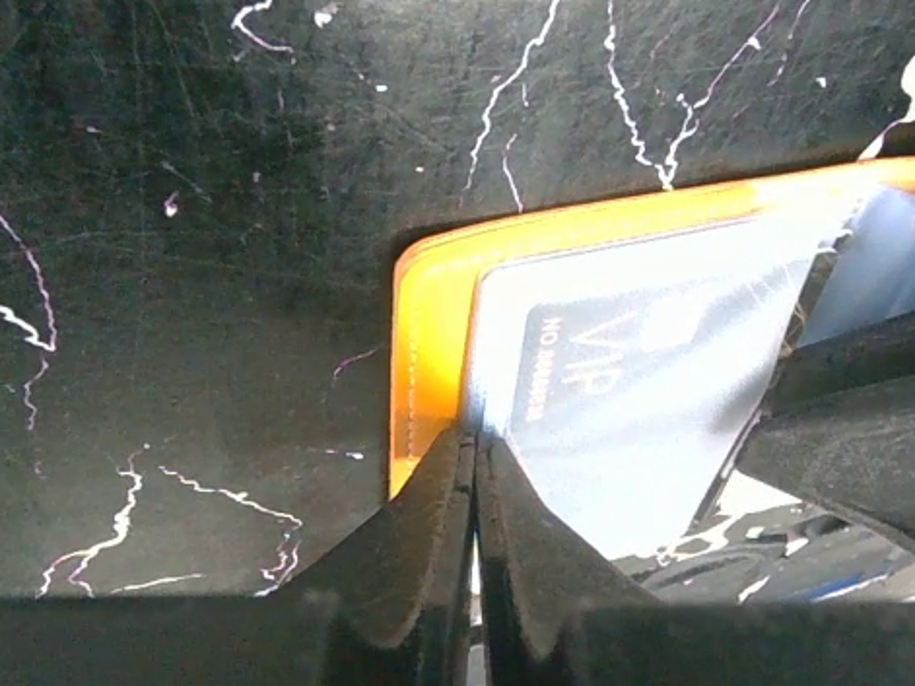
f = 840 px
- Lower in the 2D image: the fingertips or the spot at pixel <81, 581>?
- the spot at pixel <81, 581>
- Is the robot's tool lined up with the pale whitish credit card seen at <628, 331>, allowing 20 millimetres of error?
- no
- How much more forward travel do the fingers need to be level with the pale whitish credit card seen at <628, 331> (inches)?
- about 0.4 inches
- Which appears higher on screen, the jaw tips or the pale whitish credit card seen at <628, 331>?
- the pale whitish credit card seen at <628, 331>
